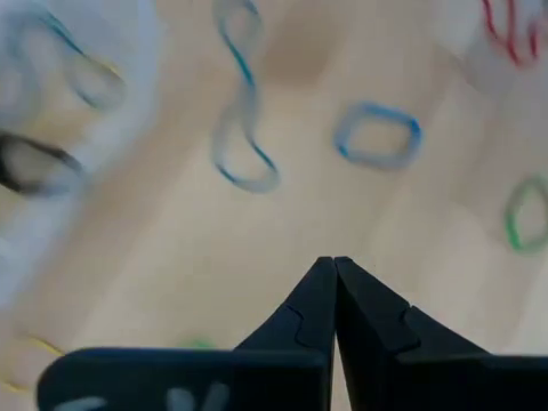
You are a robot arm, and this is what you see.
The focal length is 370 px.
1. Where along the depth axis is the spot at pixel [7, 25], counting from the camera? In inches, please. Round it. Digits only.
9
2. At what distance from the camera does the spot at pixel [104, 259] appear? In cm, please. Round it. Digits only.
23
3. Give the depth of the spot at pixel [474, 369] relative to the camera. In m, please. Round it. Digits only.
0.03
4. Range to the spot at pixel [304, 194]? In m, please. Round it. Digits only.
0.26
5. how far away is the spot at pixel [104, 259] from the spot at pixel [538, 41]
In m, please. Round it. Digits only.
0.40
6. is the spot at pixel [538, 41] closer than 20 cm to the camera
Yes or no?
No.
